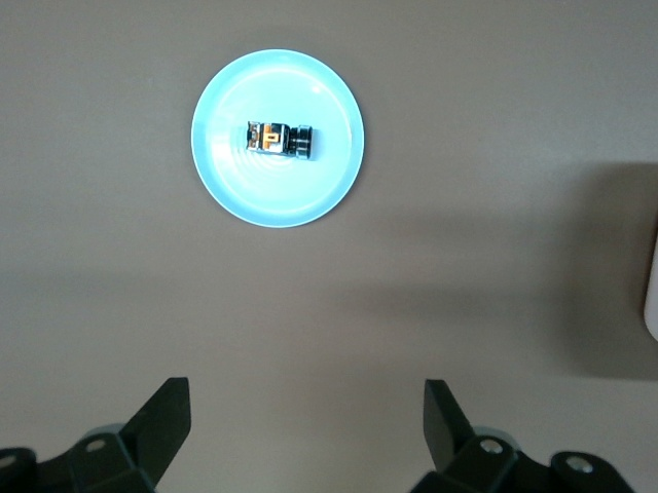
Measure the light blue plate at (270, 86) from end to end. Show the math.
Real size ≈ 18.5 cm
Opposite edges: (277, 49), (277, 226)
Apparent size = 226 - 49 = 177 px
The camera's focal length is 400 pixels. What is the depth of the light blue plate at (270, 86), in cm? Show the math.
Distance = focal length · real size / apparent size = 400 · 18.5 / 177 = 41.8 cm
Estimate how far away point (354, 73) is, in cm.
42.9
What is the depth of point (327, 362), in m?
0.484
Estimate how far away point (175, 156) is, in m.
0.447
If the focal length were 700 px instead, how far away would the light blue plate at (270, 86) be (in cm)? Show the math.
Distance = focal length · real size / apparent size = 700 · 18.5 / 177 = 73.2 cm
